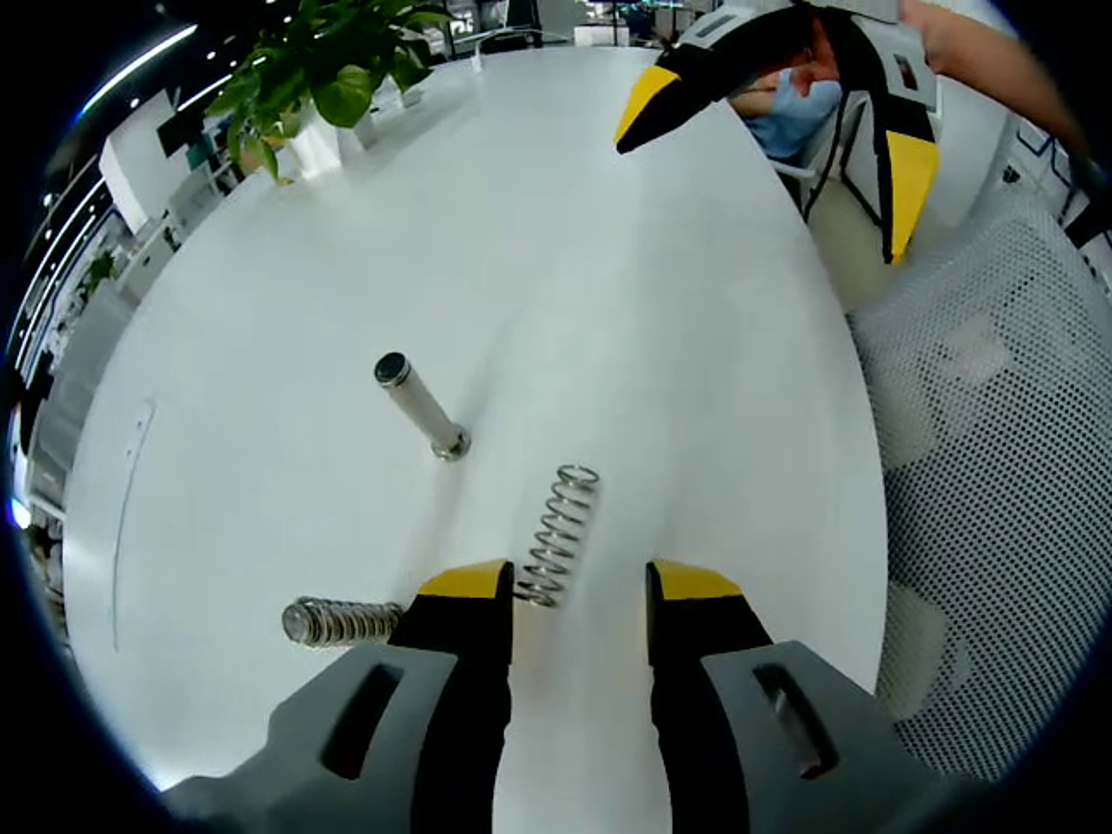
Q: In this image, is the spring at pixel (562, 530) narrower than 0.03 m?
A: yep
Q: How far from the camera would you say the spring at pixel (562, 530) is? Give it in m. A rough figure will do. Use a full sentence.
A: From the lens, the spring at pixel (562, 530) is about 0.13 m away.
